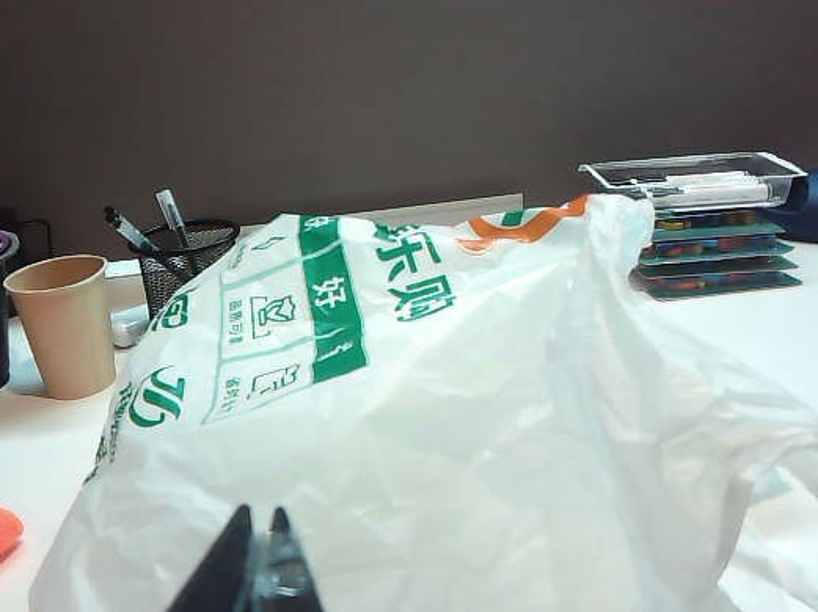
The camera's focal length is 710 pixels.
**fingertips to the bag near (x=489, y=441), forward component along the gripper's axis only?**
~0.126m

**Check: the bag lies to the left of the end effector? Write 1 for yes and 0 for no.**
0

